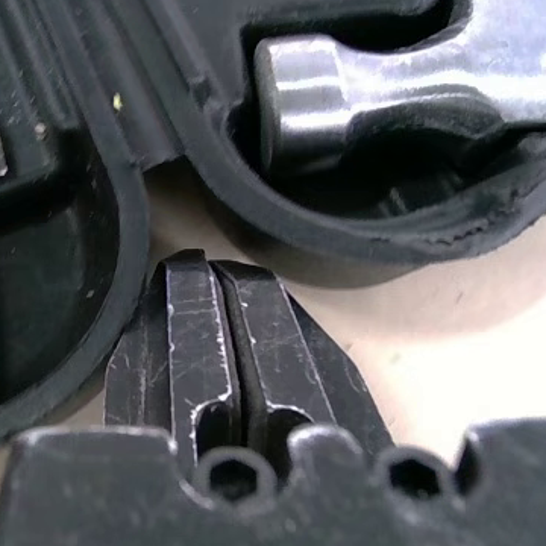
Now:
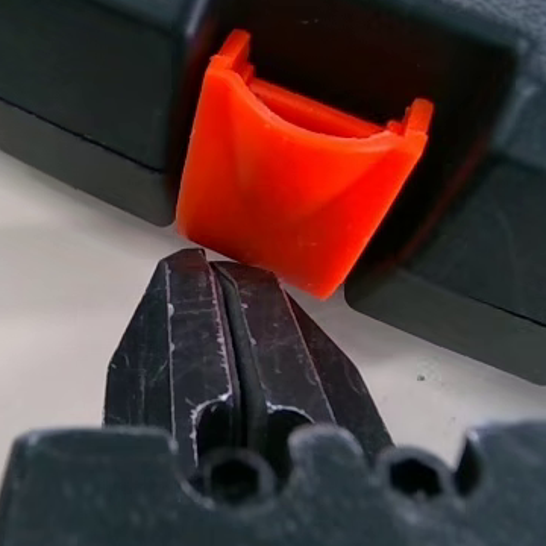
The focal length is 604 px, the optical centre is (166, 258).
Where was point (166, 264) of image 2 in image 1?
on the gripper
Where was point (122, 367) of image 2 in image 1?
on the gripper
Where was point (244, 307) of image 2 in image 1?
on the gripper
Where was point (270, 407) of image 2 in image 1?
on the gripper
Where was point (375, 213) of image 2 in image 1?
moved
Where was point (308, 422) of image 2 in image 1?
on the gripper
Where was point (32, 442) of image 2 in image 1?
on the gripper
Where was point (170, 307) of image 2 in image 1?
on the gripper
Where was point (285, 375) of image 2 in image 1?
on the gripper
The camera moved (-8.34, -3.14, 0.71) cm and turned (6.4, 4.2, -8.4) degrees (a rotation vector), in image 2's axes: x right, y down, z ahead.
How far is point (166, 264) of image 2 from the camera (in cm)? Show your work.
In image 1: it moves with the camera, so can't triangulate
Estimated depth ≈ 8.4 cm
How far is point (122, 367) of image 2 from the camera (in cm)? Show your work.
In image 1: it moves with the camera, so can't triangulate
Estimated depth ≈ 6.9 cm
